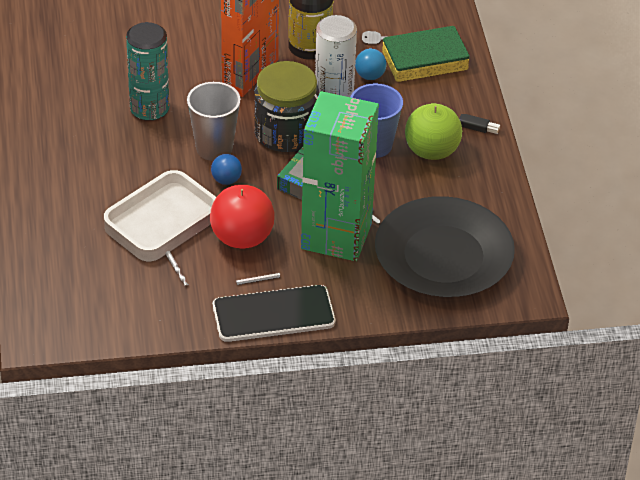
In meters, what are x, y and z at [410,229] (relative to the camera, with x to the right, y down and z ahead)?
(0.115, -0.013, 2.810)

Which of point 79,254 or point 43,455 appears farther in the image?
point 79,254

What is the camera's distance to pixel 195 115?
9.318 ft

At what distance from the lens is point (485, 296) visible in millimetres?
2742

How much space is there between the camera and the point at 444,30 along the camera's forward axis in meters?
3.054

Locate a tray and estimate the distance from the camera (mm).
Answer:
[159,215], 2822 mm

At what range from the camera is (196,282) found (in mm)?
2746

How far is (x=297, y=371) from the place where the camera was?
233.2 centimetres

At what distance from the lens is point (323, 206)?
8.939ft

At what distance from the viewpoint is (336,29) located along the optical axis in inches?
113.57

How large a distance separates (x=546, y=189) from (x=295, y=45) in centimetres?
122.1

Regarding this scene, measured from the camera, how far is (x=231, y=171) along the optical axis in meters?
2.842

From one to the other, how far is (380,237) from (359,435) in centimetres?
42.2

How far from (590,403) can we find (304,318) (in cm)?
41.7

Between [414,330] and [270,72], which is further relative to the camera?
[270,72]

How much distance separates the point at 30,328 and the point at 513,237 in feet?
2.047

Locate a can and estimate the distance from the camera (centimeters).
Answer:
(336, 55), 289.1 centimeters

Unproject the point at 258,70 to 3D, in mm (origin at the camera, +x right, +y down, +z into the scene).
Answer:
(-84, -231, 2997)

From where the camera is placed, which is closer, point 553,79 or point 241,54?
point 241,54
